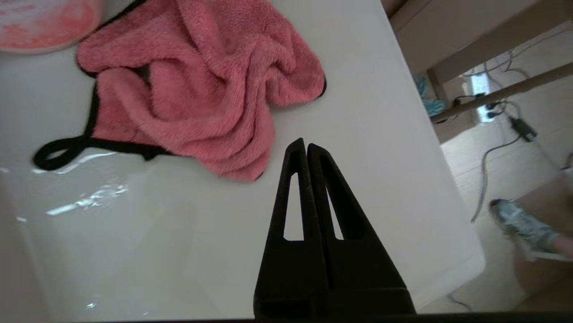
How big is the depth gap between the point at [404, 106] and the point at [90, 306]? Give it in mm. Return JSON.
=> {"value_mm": 72}
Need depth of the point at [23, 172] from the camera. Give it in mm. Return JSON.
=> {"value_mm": 222}
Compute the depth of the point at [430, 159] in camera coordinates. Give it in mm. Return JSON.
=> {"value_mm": 293}
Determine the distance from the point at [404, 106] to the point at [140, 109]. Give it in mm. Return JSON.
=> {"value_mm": 244}
